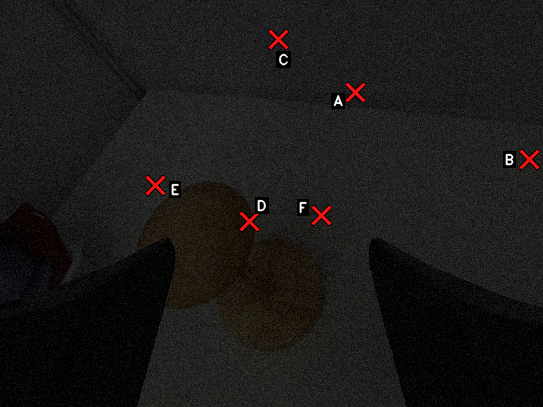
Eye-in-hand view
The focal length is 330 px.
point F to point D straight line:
0.23 metres
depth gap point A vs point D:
0.28 metres
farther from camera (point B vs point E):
Point E
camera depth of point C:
0.55 metres
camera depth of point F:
0.51 metres
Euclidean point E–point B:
0.63 metres
